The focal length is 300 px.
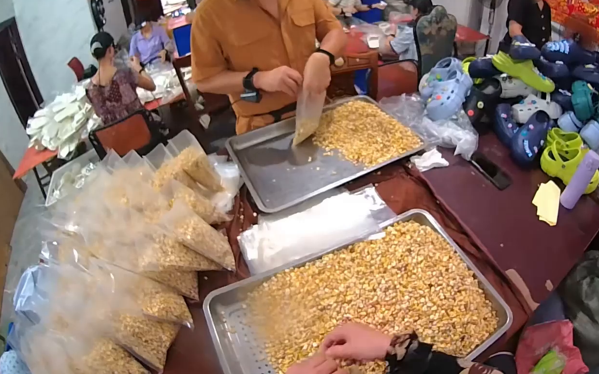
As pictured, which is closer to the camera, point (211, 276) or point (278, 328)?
point (278, 328)

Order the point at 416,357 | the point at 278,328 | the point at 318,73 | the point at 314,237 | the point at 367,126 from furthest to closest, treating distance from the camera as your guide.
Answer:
1. the point at 367,126
2. the point at 318,73
3. the point at 314,237
4. the point at 278,328
5. the point at 416,357

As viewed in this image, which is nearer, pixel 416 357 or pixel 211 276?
pixel 416 357

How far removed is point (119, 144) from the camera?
6.177 feet

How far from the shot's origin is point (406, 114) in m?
1.112

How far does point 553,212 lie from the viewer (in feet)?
2.293

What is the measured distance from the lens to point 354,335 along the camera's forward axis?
0.410m

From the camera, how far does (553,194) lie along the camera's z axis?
2.455 feet

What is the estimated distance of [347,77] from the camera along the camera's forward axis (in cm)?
145.6

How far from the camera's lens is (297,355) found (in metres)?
0.529

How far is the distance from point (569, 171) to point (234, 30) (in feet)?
4.041

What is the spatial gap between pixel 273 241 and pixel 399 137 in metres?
0.541

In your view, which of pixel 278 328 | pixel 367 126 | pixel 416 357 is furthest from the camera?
pixel 367 126

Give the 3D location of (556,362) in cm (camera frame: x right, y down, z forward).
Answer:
(88.8, 64.6, 61.8)

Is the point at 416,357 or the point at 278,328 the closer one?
the point at 416,357

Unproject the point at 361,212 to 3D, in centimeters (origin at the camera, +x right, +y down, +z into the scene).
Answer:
(16.2, 6.8, 77.3)

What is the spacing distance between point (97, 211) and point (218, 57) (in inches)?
23.60

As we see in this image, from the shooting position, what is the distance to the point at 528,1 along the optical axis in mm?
1374

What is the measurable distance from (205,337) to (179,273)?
16.0cm

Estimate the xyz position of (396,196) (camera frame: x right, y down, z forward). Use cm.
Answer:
(27.6, 2.8, 81.9)

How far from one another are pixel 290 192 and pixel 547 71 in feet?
3.690

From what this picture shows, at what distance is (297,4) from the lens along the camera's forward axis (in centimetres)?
87.0

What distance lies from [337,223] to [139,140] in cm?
165.1
